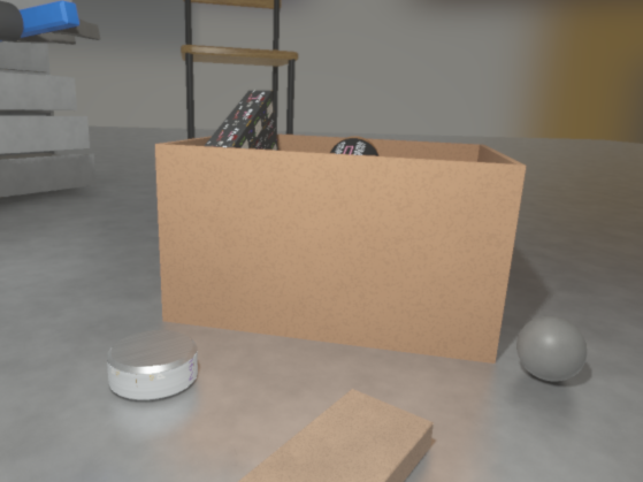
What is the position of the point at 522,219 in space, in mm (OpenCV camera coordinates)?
(531, -57, 1327)

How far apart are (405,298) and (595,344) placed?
258 mm

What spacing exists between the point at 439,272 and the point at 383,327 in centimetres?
9.1

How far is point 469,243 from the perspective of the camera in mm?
530

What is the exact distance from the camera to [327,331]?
58.4 cm

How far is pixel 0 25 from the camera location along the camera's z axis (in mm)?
545

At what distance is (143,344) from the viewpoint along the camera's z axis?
0.486m

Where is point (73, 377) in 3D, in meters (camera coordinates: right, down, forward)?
(-0.247, 0.136, 0.485)

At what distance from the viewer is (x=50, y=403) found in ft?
1.453

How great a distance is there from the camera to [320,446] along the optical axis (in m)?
0.370

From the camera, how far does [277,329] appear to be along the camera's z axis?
59.5 cm

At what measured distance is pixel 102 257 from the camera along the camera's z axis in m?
0.854

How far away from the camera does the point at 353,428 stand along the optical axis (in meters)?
0.393

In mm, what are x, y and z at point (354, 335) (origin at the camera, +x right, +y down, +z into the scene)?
(39, 110, 579)

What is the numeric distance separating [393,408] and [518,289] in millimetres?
457
